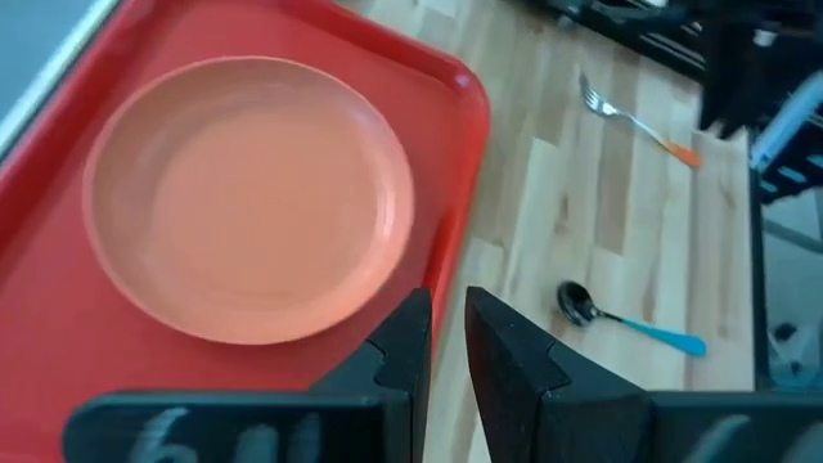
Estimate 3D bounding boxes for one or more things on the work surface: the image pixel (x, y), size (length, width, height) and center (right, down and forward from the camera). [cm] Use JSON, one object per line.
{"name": "spoon with blue handle", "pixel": [575, 301], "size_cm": [20.8, 3.8, 2.4], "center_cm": [23.6, 10.0, 43.2]}

